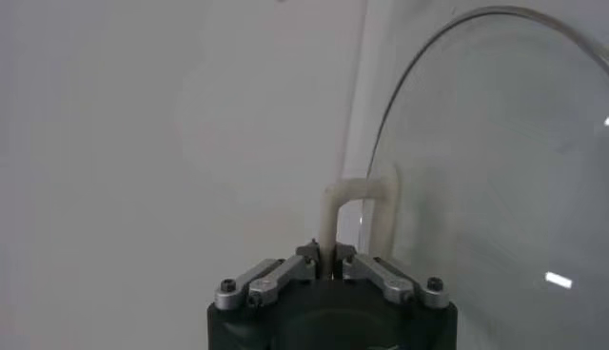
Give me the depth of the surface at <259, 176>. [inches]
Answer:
19.1 in
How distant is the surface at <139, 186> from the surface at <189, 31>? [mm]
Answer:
234 mm
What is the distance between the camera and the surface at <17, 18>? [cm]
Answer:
40.4 cm
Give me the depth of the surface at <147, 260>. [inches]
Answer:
18.7 in
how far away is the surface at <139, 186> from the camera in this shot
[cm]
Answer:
45.7 cm
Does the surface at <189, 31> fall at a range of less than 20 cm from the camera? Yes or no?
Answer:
no
